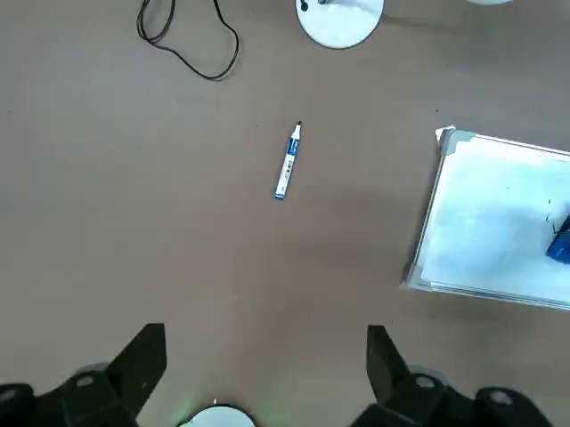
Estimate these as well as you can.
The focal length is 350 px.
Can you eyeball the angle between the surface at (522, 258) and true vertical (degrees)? 89 deg
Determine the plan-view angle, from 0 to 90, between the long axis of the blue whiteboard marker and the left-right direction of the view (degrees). 74 deg
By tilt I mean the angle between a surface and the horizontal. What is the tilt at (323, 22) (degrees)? 6 deg
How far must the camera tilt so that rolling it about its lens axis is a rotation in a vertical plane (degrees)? 79 deg
